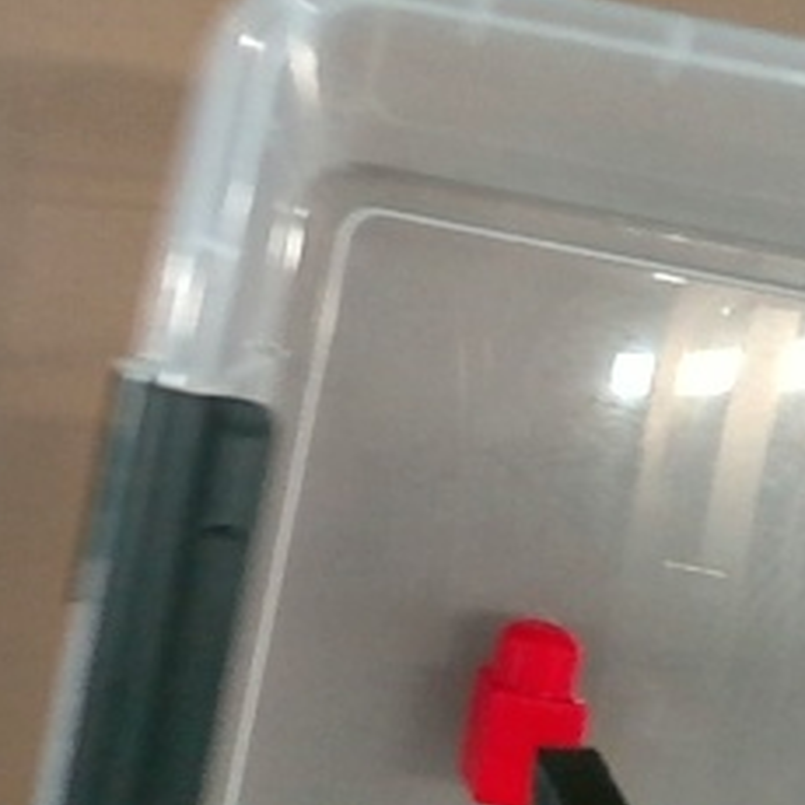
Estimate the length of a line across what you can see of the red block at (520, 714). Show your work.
Real span ≈ 3.4 cm
Edges: (474, 705), (584, 727)
Apparent span = √((584 − 474)² + (727 − 705)²) = 112 px
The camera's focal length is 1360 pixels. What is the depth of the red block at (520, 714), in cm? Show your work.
Depth = focal length × real span / apparent span = 1360 × 3.4 / 112 = 41.3 cm
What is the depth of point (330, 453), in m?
0.464
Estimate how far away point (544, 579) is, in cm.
46.1
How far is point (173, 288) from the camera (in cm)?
30.4
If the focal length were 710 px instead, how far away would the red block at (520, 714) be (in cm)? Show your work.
Depth = focal length × real span / apparent span = 710 × 3.4 / 112 = 21.6 cm
